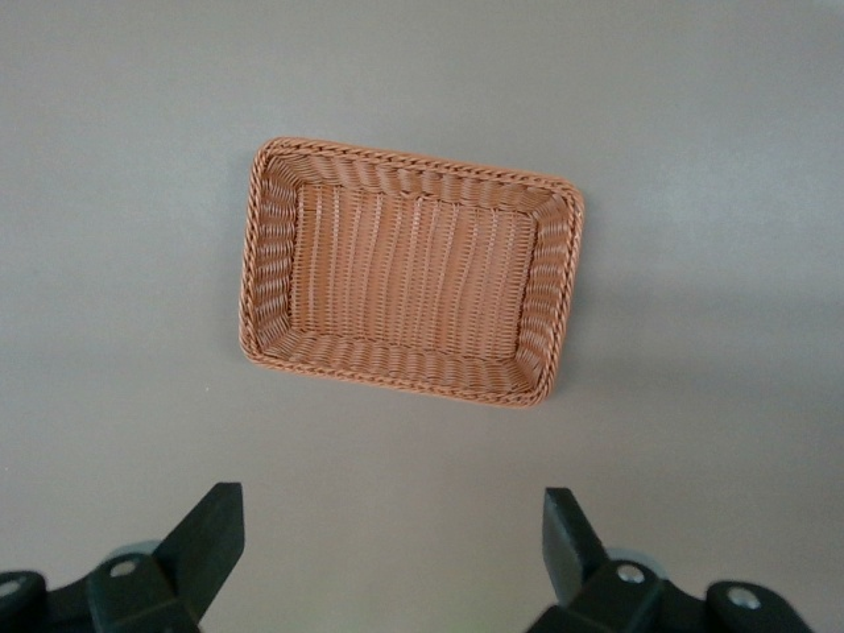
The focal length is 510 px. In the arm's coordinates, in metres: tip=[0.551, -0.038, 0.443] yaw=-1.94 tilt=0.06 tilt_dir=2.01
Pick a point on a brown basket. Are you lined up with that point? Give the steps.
Brown basket: pixel (263, 264)
Where the gripper would land: (433, 326)
Error right in the picture ≈ -0.182 m
Error up in the picture ≈ 0.077 m
Picture right, in the arm's axes = (cos(yaw), sin(yaw)) = (cos(-1.94), sin(-1.94)) = (-0.361, -0.933)
Picture up, in the arm's axes = (-sin(yaw), cos(yaw)) = (0.933, -0.361)
Move = error right * picture right + error up * picture up = -0.182 * (-0.361, -0.933) + 0.077 * (0.933, -0.361) = (0.138, 0.142) m
Goal = tip + move = (0.551, -0.038) + (0.138, 0.142) = (0.689, 0.104) m
Distance to move = sqrt(0.138^2 + 0.142^2) = 0.198 m
Lined up (within 0.02 m)? 0.198 >= 0.02, so no
